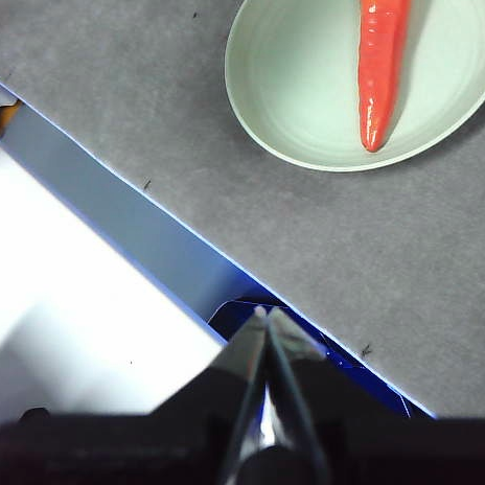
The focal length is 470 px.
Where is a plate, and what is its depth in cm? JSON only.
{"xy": [292, 50], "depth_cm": 37.2}
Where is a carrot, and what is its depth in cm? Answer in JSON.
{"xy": [384, 1], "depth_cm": 31.6}
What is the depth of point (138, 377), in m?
0.359
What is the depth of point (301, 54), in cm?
36.8
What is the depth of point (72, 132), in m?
0.427
